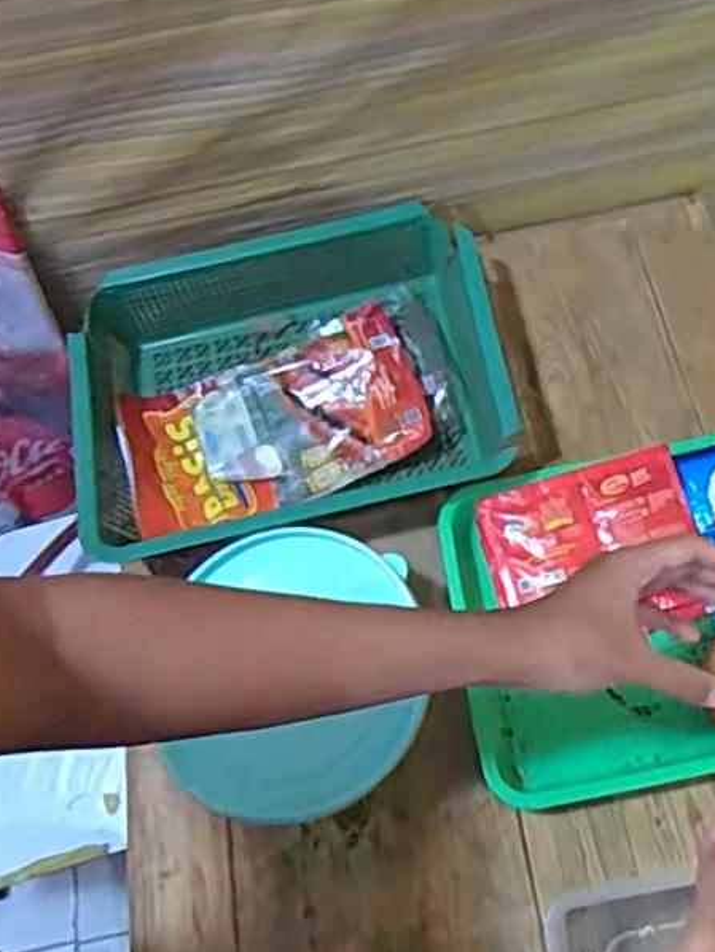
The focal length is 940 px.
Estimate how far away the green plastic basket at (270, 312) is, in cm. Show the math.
Opposite edges: (70, 429), (499, 329)
Actual span ≈ 38.9 cm
Apparent span = √((499 - 70)² + (429 - 329)²) = 441 px
Distance = focal length × actual span / apparent span = 940 × 38.9 / 441 = 82.9 cm
